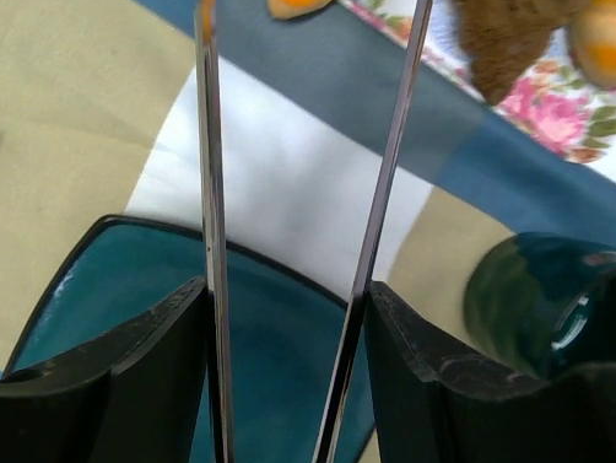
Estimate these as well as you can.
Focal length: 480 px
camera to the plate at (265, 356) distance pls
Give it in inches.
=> 10.0 inches.
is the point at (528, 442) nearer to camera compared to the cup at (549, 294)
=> Yes.
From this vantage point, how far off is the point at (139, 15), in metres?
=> 0.225 metres.
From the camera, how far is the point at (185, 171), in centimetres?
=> 24.1 centimetres.
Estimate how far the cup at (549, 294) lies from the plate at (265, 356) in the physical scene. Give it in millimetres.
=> 141 millimetres.
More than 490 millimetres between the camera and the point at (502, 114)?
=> No.
